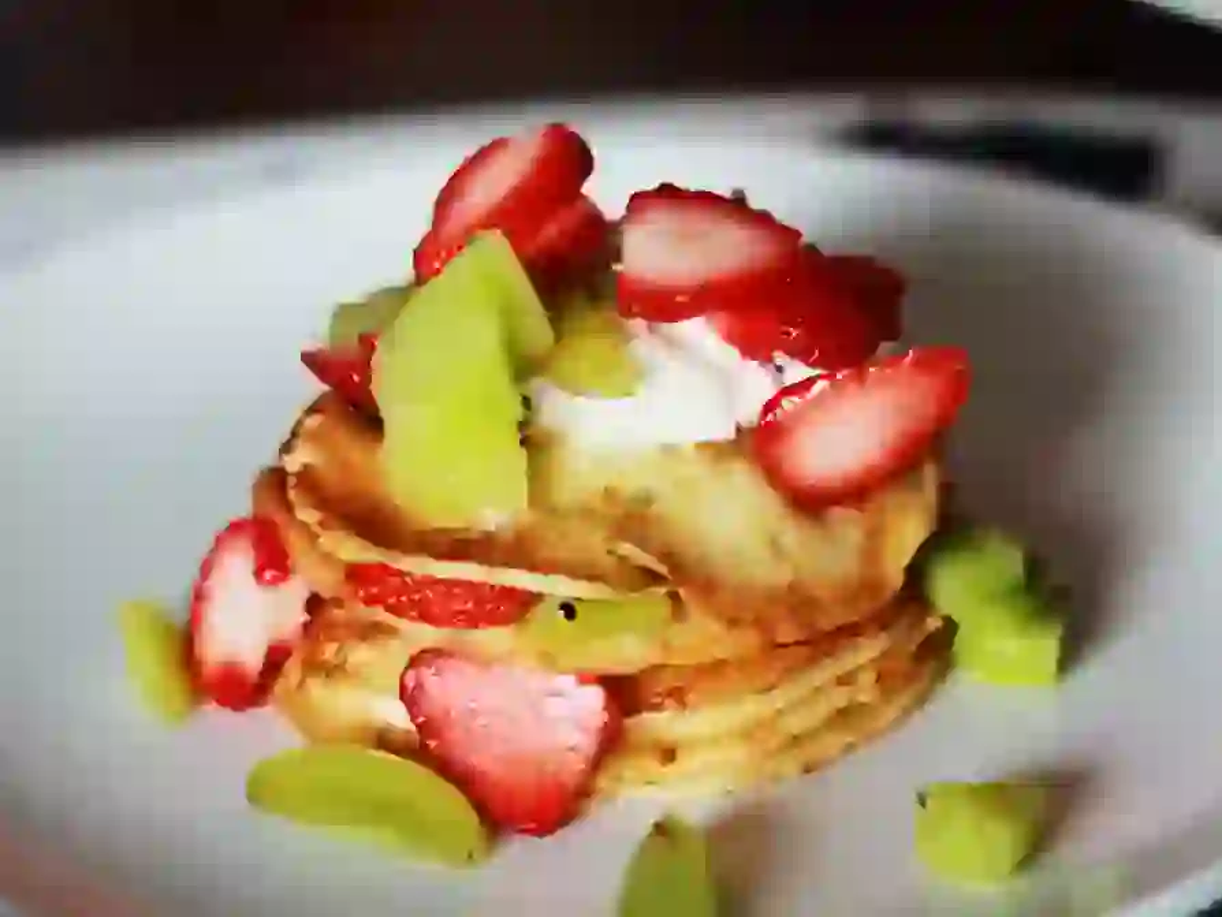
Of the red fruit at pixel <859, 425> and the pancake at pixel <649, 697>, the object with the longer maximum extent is the pancake.
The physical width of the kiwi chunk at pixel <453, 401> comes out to 19 mm.
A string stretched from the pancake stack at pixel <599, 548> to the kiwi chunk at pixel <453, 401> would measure 29 mm.
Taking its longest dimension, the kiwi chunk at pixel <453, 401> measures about 36 mm.
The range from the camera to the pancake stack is 415 mm.
